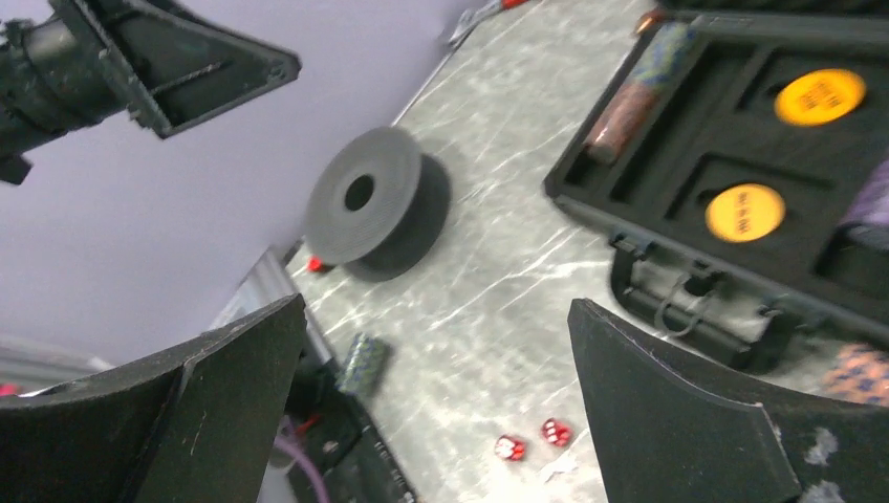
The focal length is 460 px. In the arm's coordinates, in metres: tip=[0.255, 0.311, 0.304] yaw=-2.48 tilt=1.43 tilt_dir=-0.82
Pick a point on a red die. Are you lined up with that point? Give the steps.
Red die: pixel (557, 432)
Where the gripper would land if lowered vertically: (647, 430)
Error right in the picture: about -0.072 m
Error up in the picture: about 0.004 m
Picture right, in the arm's axes = (cos(yaw), sin(yaw)) = (cos(-2.48), sin(-2.48)) = (-0.789, -0.614)
Picture up, in the arm's axes = (-sin(yaw), cos(yaw)) = (0.614, -0.789)
Move = error right * picture right + error up * picture up = -0.072 * (-0.789, -0.614) + 0.004 * (0.614, -0.789) = (0.059, 0.041) m
Goal = tip + move = (0.255, 0.311) + (0.059, 0.041) = (0.314, 0.352) m
Distance to move = sqrt(0.059^2 + 0.041^2) = 0.072 m
Lined up (within 0.02 m)? 0.072 >= 0.02, so no
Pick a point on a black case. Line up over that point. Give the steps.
Black case: pixel (711, 144)
Where the gripper would land if lowered vertically: (647, 430)
Error right in the picture: about 0.106 m
Error up in the picture: about 0.200 m
Picture right, in the arm's axes = (cos(yaw), sin(yaw)) = (cos(-2.48), sin(-2.48)) = (-0.789, -0.614)
Picture up, in the arm's axes = (-sin(yaw), cos(yaw)) = (0.614, -0.789)
Move = error right * picture right + error up * picture up = 0.106 * (-0.789, -0.614) + 0.200 * (0.614, -0.789) = (0.039, -0.223) m
Goal = tip + move = (0.255, 0.311) + (0.039, -0.223) = (0.294, 0.088) m
Distance to move = sqrt(0.039^2 + (-0.223)^2) = 0.226 m
Lined up already (within 0.02 m)? 0.226 >= 0.02, so no
